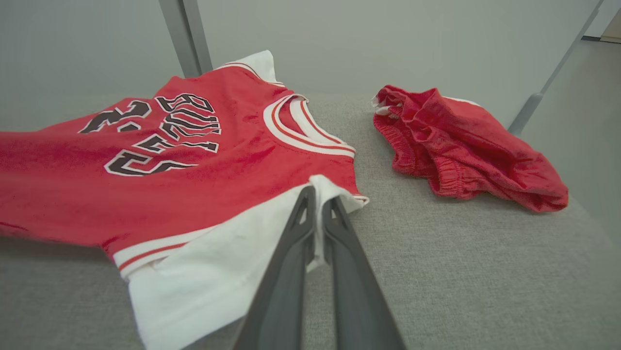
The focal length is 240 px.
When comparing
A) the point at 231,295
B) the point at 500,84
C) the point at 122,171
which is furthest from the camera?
the point at 500,84

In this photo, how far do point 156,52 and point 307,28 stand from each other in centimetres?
36.4

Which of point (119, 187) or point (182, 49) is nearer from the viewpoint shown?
point (119, 187)

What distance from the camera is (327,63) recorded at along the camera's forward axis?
0.604 m

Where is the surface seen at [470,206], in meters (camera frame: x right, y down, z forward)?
(0.140, 0.028, 0.207)

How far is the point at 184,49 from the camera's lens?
563mm

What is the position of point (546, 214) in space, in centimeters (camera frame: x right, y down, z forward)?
(21.5, 3.6, 20.9)

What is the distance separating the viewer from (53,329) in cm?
13.0

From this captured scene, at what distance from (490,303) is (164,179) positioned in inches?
9.85

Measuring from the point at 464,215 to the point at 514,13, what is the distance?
2.130ft

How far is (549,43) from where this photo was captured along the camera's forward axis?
0.594 m

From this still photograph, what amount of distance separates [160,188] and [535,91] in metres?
0.978

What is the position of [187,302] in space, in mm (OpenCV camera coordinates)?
(-65, 68, 125)

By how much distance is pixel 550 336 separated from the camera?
0.141 meters

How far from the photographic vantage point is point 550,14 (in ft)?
1.787

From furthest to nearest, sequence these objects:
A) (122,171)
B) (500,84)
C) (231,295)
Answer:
(500,84) → (122,171) → (231,295)

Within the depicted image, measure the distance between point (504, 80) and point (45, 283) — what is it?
957 millimetres

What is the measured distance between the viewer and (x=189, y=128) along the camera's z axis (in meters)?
0.240

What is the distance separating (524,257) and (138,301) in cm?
26.1

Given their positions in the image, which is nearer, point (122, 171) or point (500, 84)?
point (122, 171)

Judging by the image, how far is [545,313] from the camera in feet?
0.493

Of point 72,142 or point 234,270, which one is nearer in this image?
point 234,270

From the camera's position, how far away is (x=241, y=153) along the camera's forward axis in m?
0.214
